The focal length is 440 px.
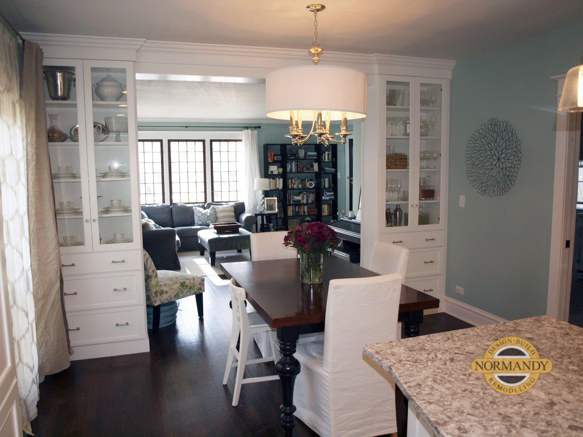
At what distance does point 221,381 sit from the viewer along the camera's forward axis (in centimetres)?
312

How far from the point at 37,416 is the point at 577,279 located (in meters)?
5.96

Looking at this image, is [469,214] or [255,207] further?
[255,207]

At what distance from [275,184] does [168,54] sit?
5714 mm

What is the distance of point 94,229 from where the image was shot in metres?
3.54

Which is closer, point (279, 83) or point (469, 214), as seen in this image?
point (279, 83)

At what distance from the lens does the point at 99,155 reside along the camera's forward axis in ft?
11.8

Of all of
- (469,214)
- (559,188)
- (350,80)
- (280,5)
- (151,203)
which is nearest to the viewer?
(350,80)

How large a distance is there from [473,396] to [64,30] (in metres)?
3.47

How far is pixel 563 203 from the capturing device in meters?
3.32

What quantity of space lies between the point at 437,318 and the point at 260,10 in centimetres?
325

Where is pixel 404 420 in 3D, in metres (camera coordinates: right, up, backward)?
(0.68, -1.21, -2.64)

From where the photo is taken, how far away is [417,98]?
169 inches

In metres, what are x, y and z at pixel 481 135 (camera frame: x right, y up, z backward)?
(1.74, 0.76, -4.04)

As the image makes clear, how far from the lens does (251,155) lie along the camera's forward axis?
9.13 m

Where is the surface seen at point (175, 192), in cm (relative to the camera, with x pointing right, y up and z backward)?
(-240, 55, -912)

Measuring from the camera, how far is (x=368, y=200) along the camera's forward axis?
14.4ft

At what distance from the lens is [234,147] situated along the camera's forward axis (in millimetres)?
9391

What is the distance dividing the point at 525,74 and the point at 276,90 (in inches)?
93.4

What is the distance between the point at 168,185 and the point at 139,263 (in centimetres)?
561

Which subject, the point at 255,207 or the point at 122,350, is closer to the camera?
the point at 122,350

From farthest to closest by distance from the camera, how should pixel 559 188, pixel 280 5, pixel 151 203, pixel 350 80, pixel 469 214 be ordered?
1. pixel 151 203
2. pixel 469 214
3. pixel 559 188
4. pixel 280 5
5. pixel 350 80

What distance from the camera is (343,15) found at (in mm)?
2971
